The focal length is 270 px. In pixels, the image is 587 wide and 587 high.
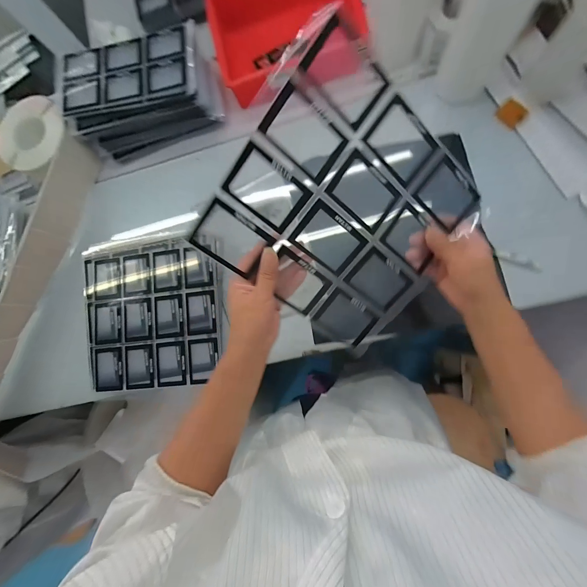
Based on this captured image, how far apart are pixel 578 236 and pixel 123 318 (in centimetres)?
89.2

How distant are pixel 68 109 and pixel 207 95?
0.281m

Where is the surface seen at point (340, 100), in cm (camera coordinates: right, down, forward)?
(8.1, -33.1, 46.6)

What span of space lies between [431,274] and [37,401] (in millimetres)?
930

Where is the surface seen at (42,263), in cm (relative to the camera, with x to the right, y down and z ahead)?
(-58.3, -7.1, 63.3)

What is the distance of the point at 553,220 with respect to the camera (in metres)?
0.520

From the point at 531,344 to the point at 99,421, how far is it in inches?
41.07

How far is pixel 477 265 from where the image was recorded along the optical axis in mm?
333

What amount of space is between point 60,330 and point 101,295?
0.829 ft

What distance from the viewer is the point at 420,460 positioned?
0.814 ft

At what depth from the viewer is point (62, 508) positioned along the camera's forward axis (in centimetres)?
76.4

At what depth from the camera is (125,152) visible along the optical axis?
62.0 cm

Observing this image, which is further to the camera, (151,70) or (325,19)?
(151,70)

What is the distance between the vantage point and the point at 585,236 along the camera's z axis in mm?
495

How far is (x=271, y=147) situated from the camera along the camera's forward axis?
0.922 ft

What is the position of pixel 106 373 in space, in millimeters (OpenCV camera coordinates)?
(-381, 163, 554)

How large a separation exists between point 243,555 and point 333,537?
6.1cm

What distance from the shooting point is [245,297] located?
321mm

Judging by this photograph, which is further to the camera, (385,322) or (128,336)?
(128,336)

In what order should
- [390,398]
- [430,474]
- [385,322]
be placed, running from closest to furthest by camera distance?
[430,474] < [385,322] < [390,398]

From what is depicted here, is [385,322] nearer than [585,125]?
Yes

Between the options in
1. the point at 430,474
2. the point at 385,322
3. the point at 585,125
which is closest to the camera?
the point at 430,474

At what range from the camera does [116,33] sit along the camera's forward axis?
658 millimetres
